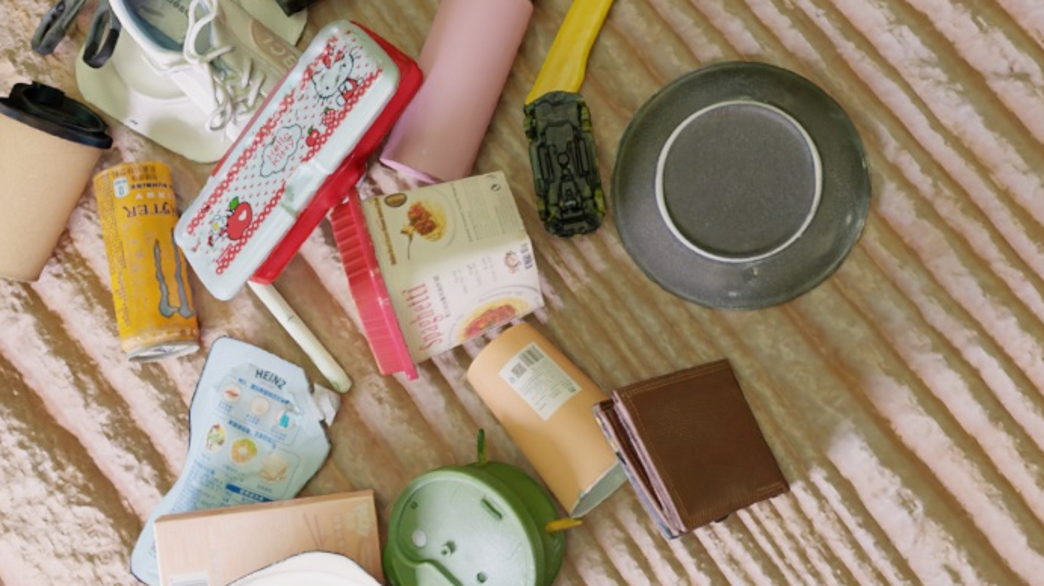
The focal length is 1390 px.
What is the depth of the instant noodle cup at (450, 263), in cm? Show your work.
Edges: (352, 190), (414, 379)
Physical span ≈ 13.7 cm
Apparent span = √((414 − 352)² + (379 − 190)²) = 199 px
Depth = focal length × physical span ÷ apparent span = 1390 × 13.7 ÷ 199 = 95.7 cm
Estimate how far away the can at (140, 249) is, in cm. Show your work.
Edges: (126, 162), (162, 359)
Physical span ≈ 15.1 cm
Apparent span = √((162 − 126)² + (359 − 162)²) = 200 px
Depth = focal length × physical span ÷ apparent span = 1390 × 15.1 ÷ 200 = 104.9 cm
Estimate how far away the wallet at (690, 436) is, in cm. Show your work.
Edges: (654, 376), (723, 519)
Physical span ≈ 10.4 cm
Apparent span = √((723 − 654)² + (519 − 376)²) = 159 px
Depth = focal length × physical span ÷ apparent span = 1390 × 10.4 ÷ 159 = 90.9 cm
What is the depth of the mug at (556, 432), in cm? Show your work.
Edges: (494, 337), (613, 492)
Physical span ≈ 13.4 cm
Apparent span = √((613 − 494)² + (492 − 337)²) = 195 px
Depth = focal length × physical span ÷ apparent span = 1390 × 13.4 ÷ 195 = 95.5 cm
